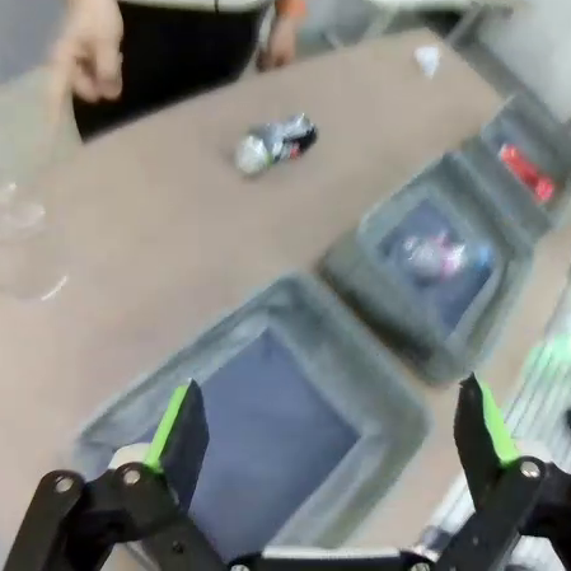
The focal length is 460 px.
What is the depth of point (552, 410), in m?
0.813
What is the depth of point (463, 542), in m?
0.075
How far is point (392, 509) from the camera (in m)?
0.454
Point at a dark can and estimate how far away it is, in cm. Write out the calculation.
Location: (274, 144)
Opposite edges: (266, 125), (282, 160)
Span in pixels = sqrt((282 - 266)**2 + (160 - 125)**2) = 38 px
Physical span ~ 5.1 cm
Distance from the camera = focal length * physical span / span in pixels = 460 * 5.1 / 38 = 61.7 cm
